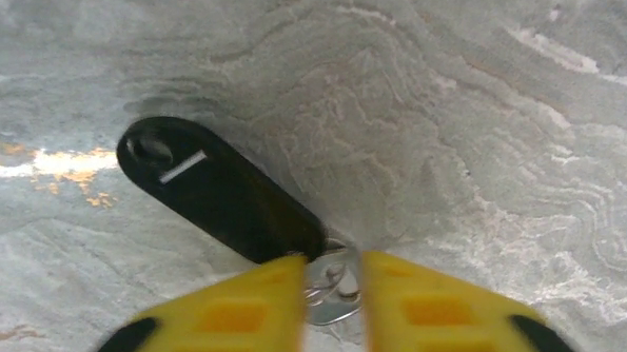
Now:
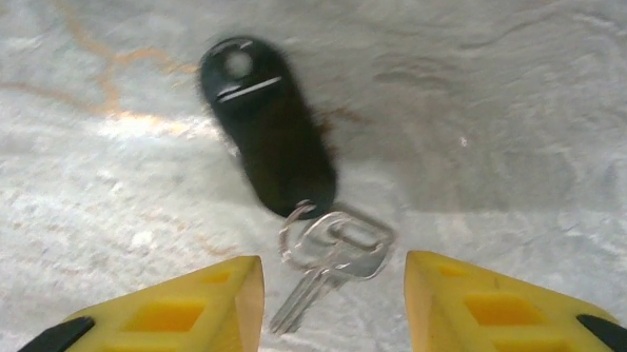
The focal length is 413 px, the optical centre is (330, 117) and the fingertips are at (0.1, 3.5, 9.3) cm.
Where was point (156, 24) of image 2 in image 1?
out of view
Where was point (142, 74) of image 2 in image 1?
out of view
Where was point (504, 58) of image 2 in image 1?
[270, 65]
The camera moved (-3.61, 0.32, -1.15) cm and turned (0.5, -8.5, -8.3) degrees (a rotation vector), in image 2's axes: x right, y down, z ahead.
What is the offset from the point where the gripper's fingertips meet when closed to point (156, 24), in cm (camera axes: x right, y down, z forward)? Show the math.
Match in image 1: out of view, so can't triangulate
Depth ≈ 9.0 cm
Right of the camera = (x - centre x) * depth / focal length = (156 - 330) * 9.0 / 413 = -3.8 cm
Down from the camera = (y - centre y) * depth / focal length = (24 - 117) * 9.0 / 413 = -2.0 cm
Offset = (right, down, depth) - fingertips = (-3.8, -2.0, 9.0) - (0.1, 3.5, 9.3) = (-3.9, -5.5, -0.3) cm
Between the fingers? no
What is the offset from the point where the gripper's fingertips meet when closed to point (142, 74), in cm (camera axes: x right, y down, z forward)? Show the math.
Match in image 1: out of view, so can't triangulate
Depth ≈ 9.5 cm
Right of the camera = (x - centre x) * depth / focal length = (142 - 330) * 9.5 / 413 = -4.3 cm
Down from the camera = (y - centre y) * depth / focal length = (74 - 117) * 9.5 / 413 = -1.0 cm
Offset = (right, down, depth) - fingertips = (-4.3, -1.0, 9.5) - (0.1, 3.5, 9.3) = (-4.4, -4.5, 0.2) cm
Between the fingers? no
